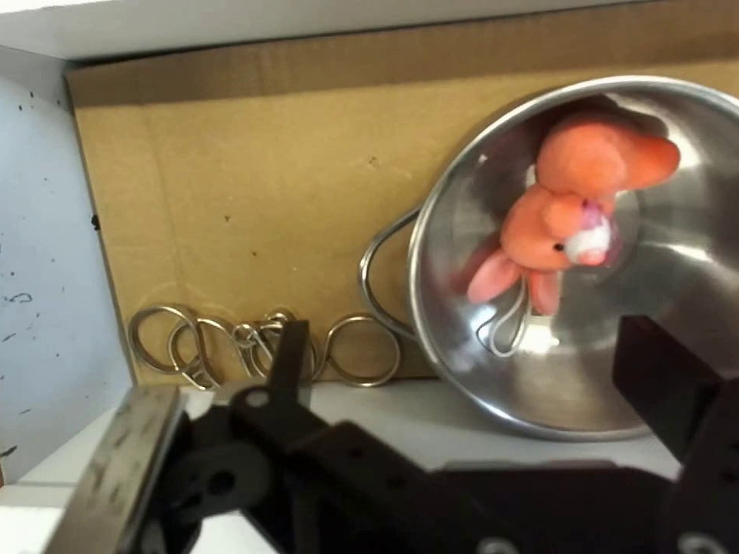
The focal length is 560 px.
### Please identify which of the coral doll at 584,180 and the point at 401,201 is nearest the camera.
The closer one is the coral doll at 584,180.

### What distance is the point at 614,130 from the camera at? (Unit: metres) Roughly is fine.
That's 0.18 metres.

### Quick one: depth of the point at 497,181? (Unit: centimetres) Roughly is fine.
I'd estimate 21 centimetres.

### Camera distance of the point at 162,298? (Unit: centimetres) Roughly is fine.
Around 26 centimetres.

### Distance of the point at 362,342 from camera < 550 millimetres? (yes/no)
yes

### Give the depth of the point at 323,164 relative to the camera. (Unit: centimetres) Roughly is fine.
Depth: 23 centimetres.

